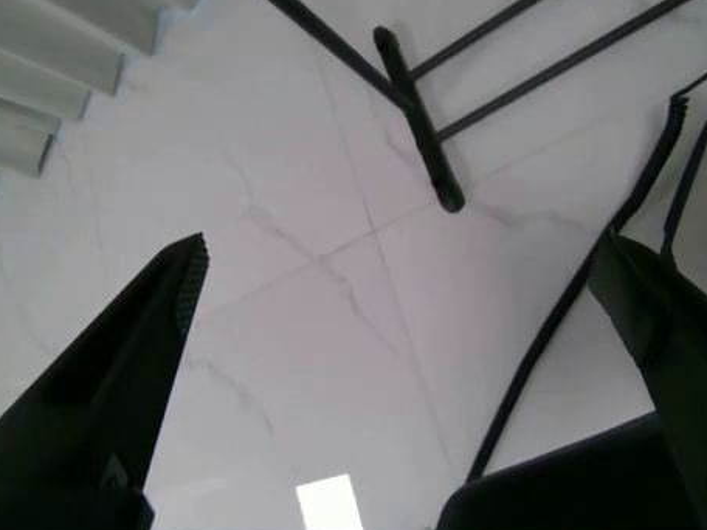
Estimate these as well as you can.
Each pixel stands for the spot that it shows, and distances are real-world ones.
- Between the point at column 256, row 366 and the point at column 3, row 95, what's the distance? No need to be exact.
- About 100 centimetres
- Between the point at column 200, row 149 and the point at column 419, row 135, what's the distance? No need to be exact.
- About 60 centimetres
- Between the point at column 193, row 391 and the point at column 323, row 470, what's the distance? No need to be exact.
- About 38 centimetres
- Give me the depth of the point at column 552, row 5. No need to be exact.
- About 87 centimetres
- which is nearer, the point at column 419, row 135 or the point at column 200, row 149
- The point at column 419, row 135
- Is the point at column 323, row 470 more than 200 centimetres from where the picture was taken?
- No
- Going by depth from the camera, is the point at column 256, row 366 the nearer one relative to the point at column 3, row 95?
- Yes
